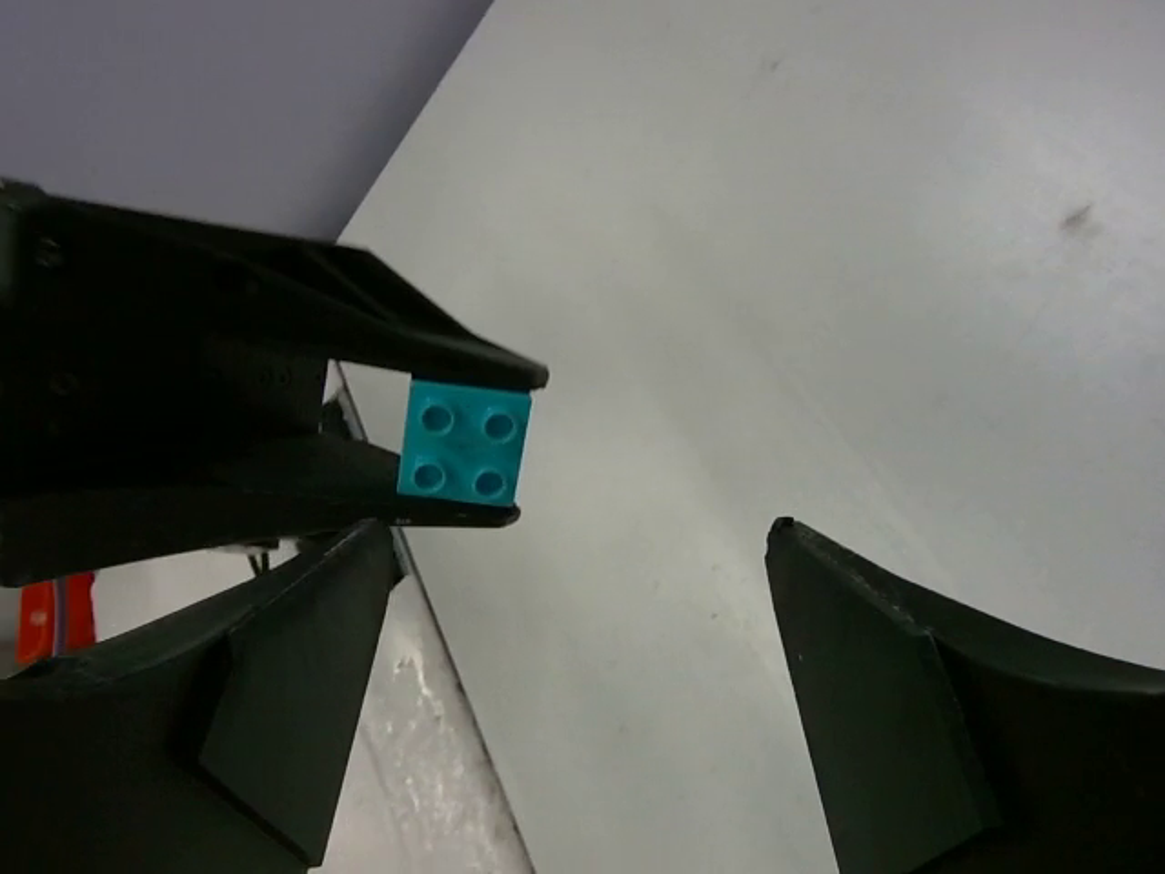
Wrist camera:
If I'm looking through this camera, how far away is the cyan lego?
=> Somewhere near 8 inches.
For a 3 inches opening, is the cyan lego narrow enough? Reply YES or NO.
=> YES
